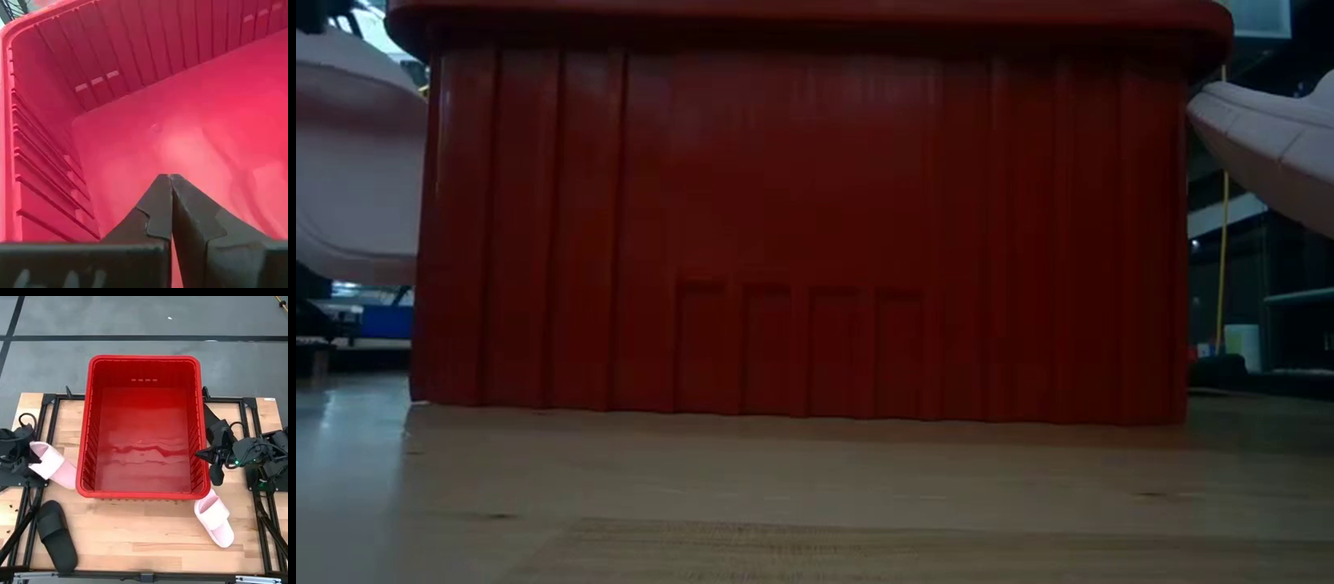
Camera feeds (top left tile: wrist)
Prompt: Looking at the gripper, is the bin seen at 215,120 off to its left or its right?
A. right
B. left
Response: A. right

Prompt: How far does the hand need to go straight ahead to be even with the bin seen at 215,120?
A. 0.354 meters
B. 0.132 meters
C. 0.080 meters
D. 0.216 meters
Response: A. 0.354 meters

